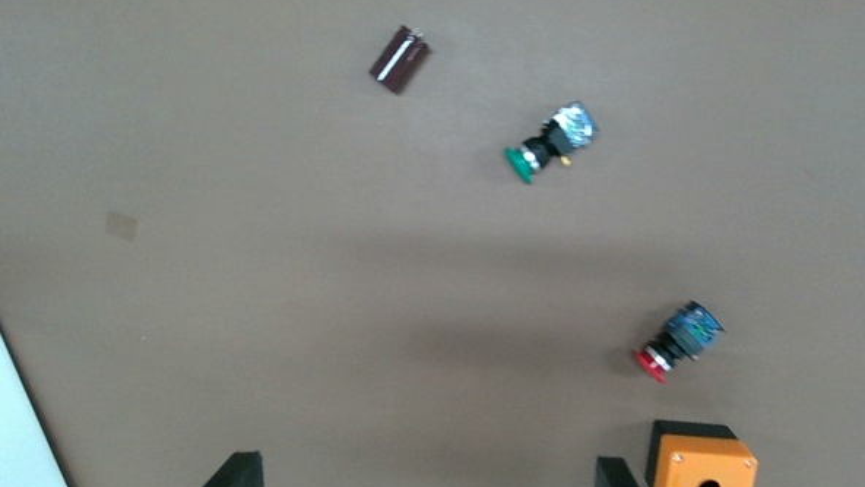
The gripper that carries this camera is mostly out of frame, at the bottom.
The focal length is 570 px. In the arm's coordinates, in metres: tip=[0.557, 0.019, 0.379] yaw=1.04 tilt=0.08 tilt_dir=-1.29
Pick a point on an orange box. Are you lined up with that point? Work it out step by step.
Orange box: at (699, 468)
Going straight down, the gripper lands at: (477, 256)
Gap right in the picture: about 0.202 m
Gap up in the picture: about -0.185 m
Picture right, in the arm's axes = (cos(yaw), sin(yaw)) = (cos(1.04), sin(1.04)) = (0.506, 0.862)
Picture up, in the arm's axes = (-sin(yaw), cos(yaw)) = (-0.862, 0.506)
Move = gap right * picture right + gap up * picture up = 0.202 * (0.506, 0.862) + (-0.185) * (-0.862, 0.506) = (0.262, 0.081) m
New position = tip + move = (0.557, 0.019) + (0.262, 0.081) = (0.819, 0.100) m
Length of the move = sqrt(0.262^2 + 0.081^2) = 0.274 m
Lined up (within 0.02 m)? 0.274 >= 0.02, so no
